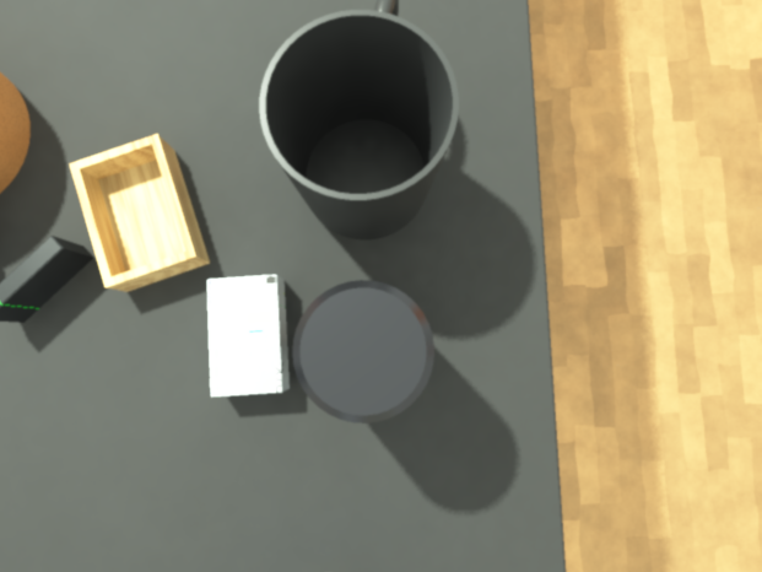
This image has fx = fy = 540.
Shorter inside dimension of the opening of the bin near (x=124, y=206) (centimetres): 5.1 cm
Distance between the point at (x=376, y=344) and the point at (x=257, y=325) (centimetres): 12.1 cm
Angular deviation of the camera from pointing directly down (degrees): 6 degrees
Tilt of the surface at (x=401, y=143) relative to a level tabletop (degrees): 1 degree
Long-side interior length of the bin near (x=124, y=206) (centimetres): 7.7 cm
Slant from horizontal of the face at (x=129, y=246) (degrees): 0 degrees
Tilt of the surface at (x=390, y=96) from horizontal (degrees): 88 degrees
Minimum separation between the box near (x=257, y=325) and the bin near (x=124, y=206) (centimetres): 1.7 cm
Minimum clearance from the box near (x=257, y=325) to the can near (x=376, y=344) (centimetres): 2.2 cm
